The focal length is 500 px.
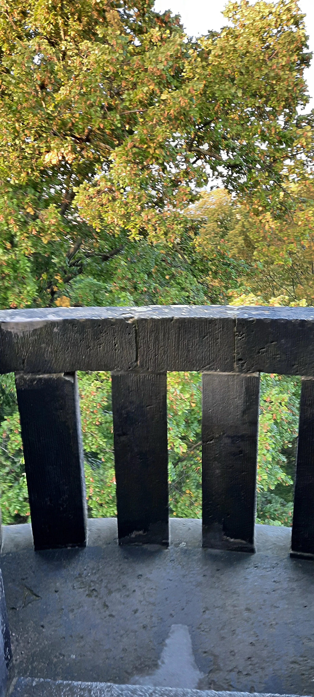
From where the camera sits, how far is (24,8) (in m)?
7.08

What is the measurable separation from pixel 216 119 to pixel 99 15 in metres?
2.19

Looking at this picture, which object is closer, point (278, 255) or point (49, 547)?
point (49, 547)

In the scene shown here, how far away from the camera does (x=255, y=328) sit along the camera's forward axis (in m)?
1.18

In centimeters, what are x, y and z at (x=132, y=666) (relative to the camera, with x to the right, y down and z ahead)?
(-5, 63, 100)

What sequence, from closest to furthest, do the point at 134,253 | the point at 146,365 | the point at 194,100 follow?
the point at 146,365
the point at 194,100
the point at 134,253

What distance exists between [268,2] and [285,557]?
7477 millimetres

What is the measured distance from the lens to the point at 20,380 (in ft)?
4.06

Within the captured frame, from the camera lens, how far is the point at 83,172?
7.37 metres

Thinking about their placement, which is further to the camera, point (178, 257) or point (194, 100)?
point (178, 257)

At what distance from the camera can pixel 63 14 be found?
6.89 meters

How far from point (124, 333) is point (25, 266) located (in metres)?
5.58

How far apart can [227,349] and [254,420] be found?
19 cm

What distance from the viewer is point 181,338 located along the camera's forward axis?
1.20 meters

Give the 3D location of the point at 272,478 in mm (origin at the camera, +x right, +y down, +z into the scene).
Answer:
(1625, 1833, 7066)

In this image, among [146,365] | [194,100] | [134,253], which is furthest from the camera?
[134,253]

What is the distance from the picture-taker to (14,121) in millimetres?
6461

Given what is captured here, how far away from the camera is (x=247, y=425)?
124 cm

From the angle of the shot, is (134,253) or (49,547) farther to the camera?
(134,253)

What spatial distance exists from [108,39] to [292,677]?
708cm

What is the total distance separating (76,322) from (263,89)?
6912mm

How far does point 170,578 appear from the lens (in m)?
1.23

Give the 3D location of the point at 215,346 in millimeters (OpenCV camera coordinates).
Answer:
(138, -4, 1195)
